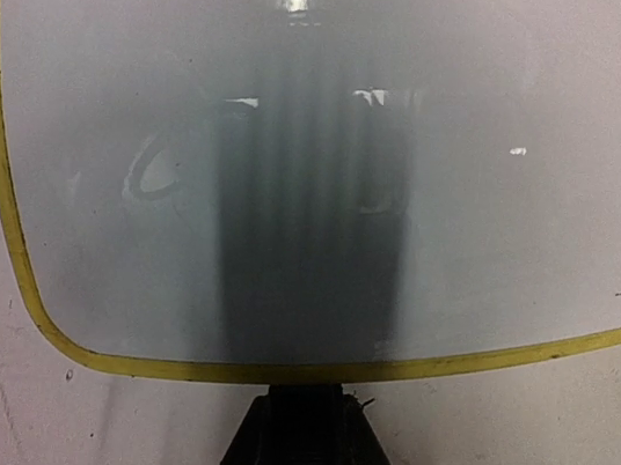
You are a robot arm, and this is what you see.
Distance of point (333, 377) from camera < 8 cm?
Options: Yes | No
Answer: No
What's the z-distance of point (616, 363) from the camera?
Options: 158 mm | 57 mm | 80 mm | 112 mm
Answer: 112 mm
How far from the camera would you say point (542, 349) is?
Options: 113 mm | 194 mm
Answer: 113 mm
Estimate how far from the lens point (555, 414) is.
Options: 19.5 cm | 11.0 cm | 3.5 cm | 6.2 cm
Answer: 11.0 cm
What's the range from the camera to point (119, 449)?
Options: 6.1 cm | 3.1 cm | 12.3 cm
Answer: 12.3 cm
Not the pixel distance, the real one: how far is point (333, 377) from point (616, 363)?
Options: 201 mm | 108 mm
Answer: 108 mm
